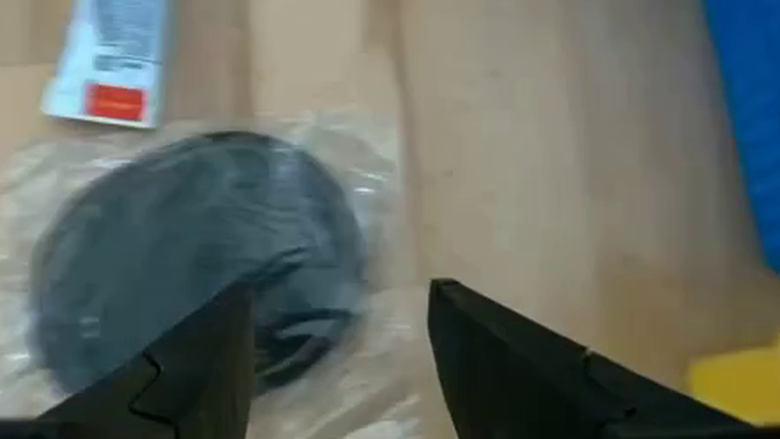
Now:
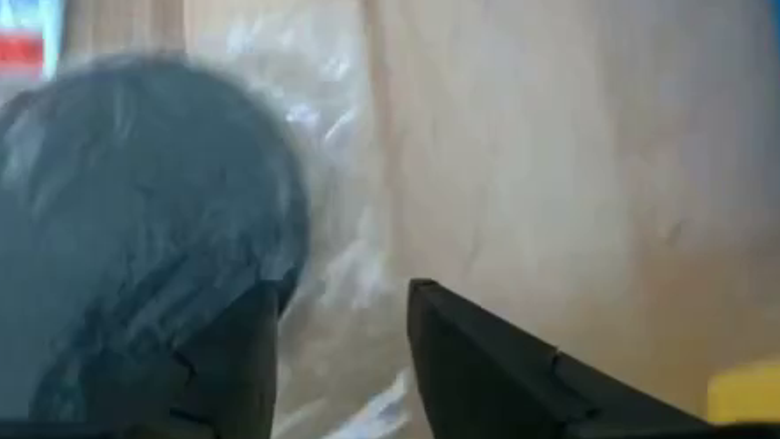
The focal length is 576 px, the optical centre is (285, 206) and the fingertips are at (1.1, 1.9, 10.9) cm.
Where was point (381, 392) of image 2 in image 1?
[407, 389]
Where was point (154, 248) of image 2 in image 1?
[244, 270]
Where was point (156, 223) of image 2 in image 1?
[243, 256]
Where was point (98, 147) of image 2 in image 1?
[198, 190]
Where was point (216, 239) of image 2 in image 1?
[288, 269]
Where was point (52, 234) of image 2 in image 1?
[166, 263]
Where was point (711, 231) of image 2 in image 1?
[663, 260]
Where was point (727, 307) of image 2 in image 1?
[673, 316]
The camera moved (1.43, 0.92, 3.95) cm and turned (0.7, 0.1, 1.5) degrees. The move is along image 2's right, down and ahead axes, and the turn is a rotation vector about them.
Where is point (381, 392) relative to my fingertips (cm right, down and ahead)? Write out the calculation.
Match in image 1: (407, 389)
Lens distortion: small
Corrected for the turn = (407, 389) rotated by (-0.7, -0.1, -1.5) degrees = (411, 393)
Shift in x = 411 - 381 = 30 px
Pixels from centre = 411 - 285 = 126 px
Depth = (focal length * move right - pixels from centre * move ahead) / shift = (576 * 1.43 - 126 * 3.95) / 30 = (823.68 - 497.7) / 30 = 325.98 / 30 = 10.9 cm
Right of the camera = (x - centre x) * depth / focal length = (381 - 285) * 10.9 / 576 = 1.8 cm
Down from the camera = (y - centre y) * depth / focal length = (392 - 206) * 10.9 / 576 = 3.5 cm
From the fingertips = (right, down, depth) - fingertips = (1.8, 3.5, 10.9) - (1.1, 1.9, 10.9) = (0.7, 1.6, 0.0) cm
Between the fingers? maybe
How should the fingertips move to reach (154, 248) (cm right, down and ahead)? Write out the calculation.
Match in image 1: (244, 270)
Lens distortion: small
Corrected for the turn = (244, 270) rotated by (-0.7, -0.1, -1.5) degrees = (245, 278)
Shift in x = 245 - 154 = 91 px
Pixels from centre = 245 - 285 = -40 px
Depth = (focal length * move right - pixels from centre * move ahead) / shift = (576 * 1.43 - (-40) * 3.95) / 91 = (823.68 - (-158)) / 91 = 981.68 / 91 = 10.8 cm
Right of the camera = (x - centre x) * depth / focal length = (154 - 285) * 10.8 / 576 = -2.5 cm
Down from the camera = (y - centre y) * depth / focal length = (248 - 206) * 10.8 / 576 = 0.8 cm
From the fingertips = (right, down, depth) - fingertips = (-2.5, 0.8, 10.8) - (1.1, 1.9, 10.9) = (-3.6, -1.1, -0.1) cm
Between the fingers? maybe
